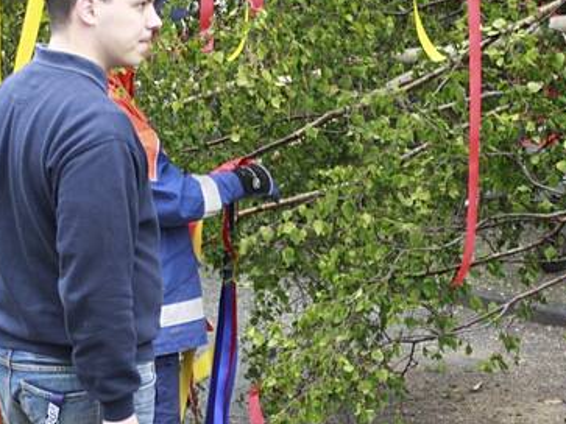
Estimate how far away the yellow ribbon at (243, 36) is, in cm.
341.0
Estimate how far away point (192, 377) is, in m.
4.17
